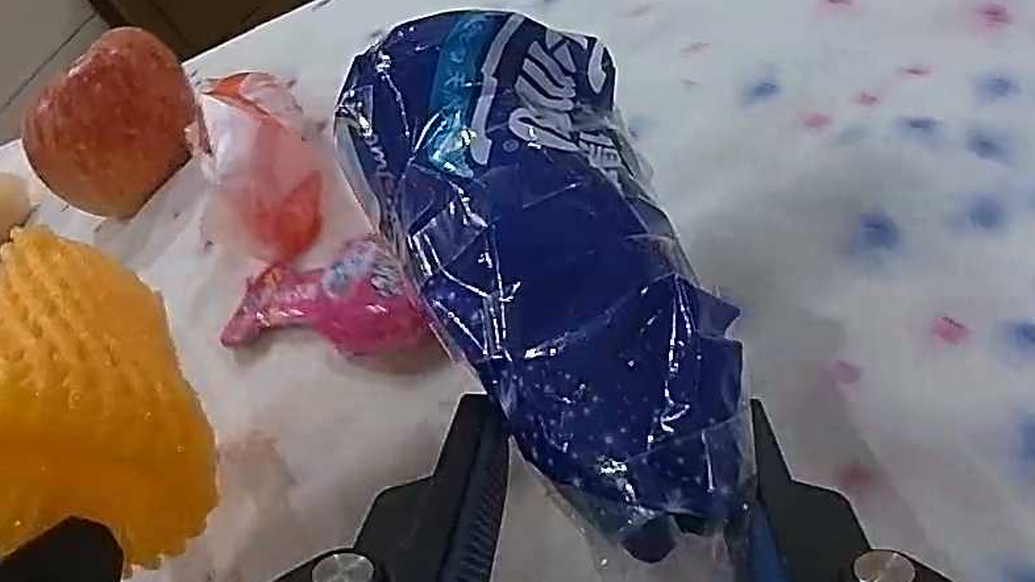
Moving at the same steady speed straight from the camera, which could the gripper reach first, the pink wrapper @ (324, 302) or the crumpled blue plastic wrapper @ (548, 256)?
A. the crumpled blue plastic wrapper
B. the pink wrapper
A
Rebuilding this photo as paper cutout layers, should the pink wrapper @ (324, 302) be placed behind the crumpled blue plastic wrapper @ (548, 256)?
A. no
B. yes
B
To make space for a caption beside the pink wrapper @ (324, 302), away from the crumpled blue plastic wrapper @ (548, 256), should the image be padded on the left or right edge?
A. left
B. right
A
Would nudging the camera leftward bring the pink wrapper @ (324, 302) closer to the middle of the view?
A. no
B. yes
B
